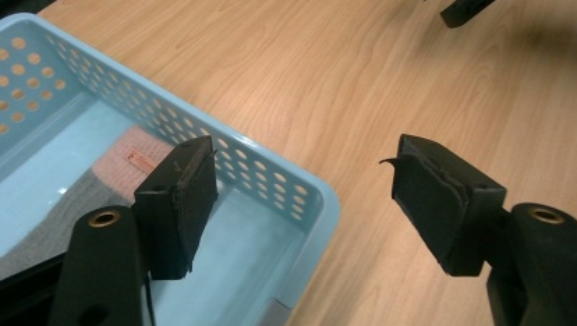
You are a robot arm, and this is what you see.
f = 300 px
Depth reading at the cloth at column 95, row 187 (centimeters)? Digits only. 22
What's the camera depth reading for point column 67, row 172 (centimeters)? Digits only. 26
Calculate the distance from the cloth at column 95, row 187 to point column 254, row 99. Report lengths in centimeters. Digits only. 16
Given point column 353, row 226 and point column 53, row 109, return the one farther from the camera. point column 53, row 109
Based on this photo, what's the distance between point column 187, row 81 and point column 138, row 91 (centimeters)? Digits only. 10
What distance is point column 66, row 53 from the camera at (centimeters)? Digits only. 25
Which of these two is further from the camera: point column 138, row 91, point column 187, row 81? point column 187, row 81
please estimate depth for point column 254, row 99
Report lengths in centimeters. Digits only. 30
